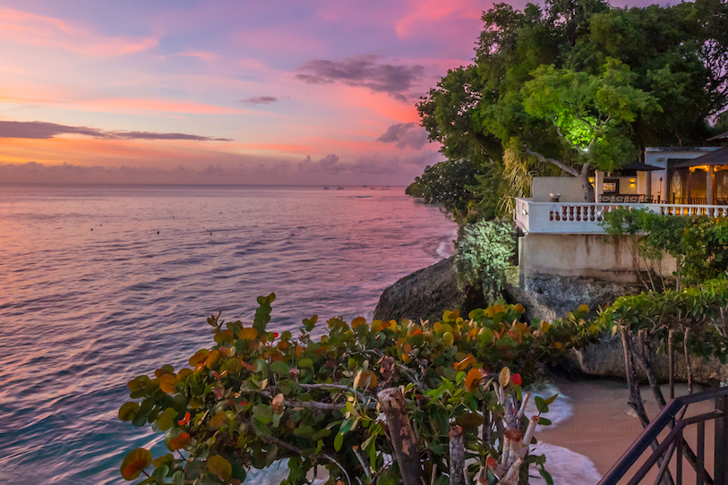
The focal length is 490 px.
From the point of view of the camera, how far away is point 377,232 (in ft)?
169

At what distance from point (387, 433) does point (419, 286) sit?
1452cm

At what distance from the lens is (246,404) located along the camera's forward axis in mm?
2591

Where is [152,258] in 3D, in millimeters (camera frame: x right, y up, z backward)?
(-14181, -827, -36253)

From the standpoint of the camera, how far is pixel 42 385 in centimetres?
1475

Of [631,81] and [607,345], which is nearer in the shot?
[607,345]

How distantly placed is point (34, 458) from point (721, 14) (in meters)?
31.4

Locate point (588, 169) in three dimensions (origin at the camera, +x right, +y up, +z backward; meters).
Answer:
(8.66, 2.79, -17.38)

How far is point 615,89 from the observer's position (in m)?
13.7

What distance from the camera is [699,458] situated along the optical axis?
85.9 inches

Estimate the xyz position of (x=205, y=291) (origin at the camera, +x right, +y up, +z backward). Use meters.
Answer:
(-7.45, -2.21, -25.40)

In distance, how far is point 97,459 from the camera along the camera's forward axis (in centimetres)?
1083

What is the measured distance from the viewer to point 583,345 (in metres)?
4.51

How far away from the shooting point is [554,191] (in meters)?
17.8

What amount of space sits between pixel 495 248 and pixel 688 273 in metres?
5.72

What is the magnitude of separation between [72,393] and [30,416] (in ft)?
4.05

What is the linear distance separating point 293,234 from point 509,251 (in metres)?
36.8

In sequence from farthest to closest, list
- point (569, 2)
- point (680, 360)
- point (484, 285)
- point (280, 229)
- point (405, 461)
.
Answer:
point (280, 229) > point (569, 2) > point (484, 285) > point (680, 360) > point (405, 461)

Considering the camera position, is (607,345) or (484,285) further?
(484,285)

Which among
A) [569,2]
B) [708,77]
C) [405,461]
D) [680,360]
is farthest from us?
[708,77]

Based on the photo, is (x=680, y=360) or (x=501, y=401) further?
(x=680, y=360)

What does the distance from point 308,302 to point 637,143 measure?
639 inches

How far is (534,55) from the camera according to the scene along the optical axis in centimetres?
1878
